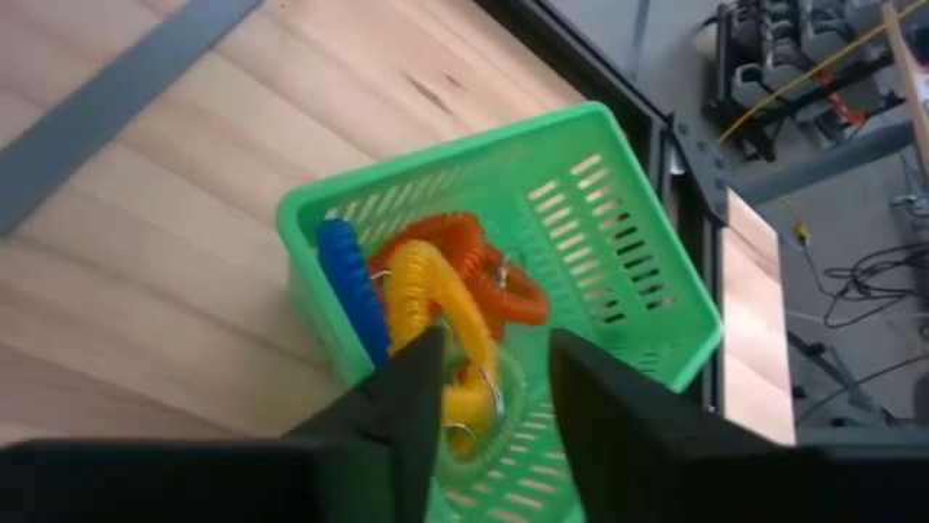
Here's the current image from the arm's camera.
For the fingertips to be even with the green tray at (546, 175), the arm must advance 4.8 inches.
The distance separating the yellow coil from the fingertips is 1.3 inches.
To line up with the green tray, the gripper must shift right.
